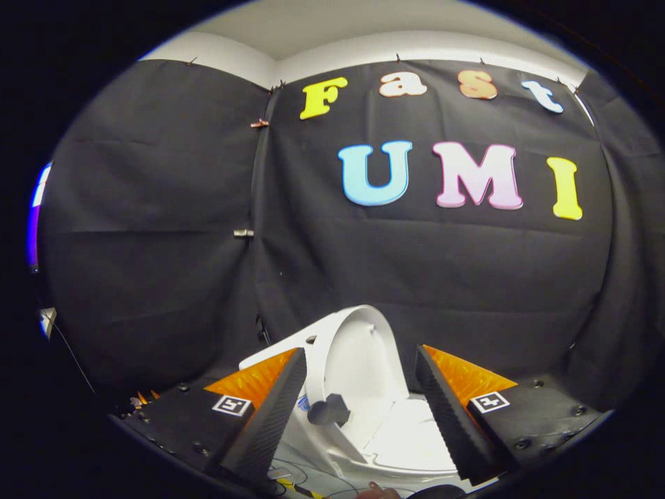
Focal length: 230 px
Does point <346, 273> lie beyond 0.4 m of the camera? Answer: yes
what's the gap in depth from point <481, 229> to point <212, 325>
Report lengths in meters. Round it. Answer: 0.33 m
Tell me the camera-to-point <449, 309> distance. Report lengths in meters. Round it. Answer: 0.80 m
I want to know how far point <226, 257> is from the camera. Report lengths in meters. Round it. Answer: 1.13 m
